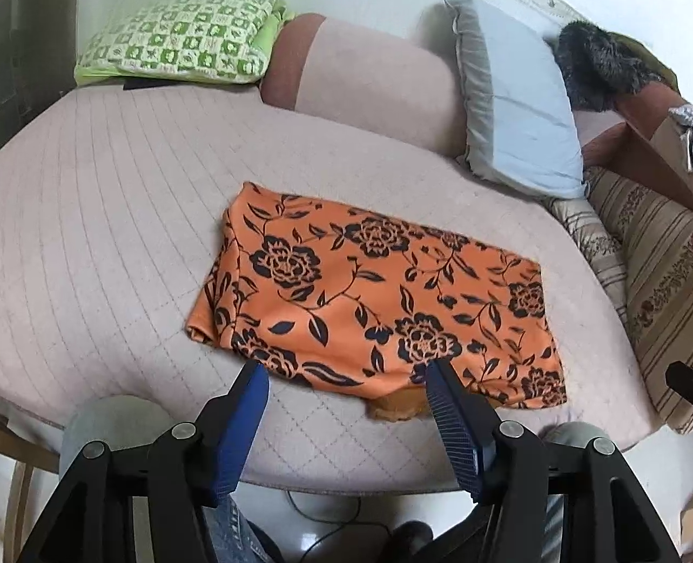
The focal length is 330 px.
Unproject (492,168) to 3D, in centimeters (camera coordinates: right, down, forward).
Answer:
(33.8, -26.0, 69.0)

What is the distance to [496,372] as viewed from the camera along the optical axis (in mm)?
403

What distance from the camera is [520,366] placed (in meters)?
0.412

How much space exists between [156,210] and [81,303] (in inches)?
7.61

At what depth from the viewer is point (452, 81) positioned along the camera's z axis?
0.729 meters

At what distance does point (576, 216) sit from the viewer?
0.760 metres

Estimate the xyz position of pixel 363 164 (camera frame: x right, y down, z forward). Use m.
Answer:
(0.036, -0.250, 0.686)

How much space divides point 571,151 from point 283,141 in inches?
31.36

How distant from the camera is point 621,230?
25.54 inches

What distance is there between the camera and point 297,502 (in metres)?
0.592

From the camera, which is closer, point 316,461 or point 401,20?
point 316,461

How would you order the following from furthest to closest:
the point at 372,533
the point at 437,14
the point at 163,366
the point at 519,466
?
the point at 437,14 > the point at 372,533 > the point at 163,366 > the point at 519,466

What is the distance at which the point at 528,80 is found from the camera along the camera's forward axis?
2.283 ft

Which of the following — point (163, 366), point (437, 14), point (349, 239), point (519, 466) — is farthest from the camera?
point (437, 14)

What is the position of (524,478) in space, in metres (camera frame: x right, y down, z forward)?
(0.044, 0.049, 0.064)

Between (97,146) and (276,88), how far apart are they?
44.0cm

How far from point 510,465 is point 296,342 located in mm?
308

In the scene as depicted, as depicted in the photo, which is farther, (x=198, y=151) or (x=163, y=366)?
(x=198, y=151)

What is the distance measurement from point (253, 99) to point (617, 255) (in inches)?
40.02

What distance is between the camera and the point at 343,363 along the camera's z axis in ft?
1.180

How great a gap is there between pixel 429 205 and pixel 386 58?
1.383 ft

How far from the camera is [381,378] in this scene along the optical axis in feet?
1.183

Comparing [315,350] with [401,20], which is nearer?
[315,350]
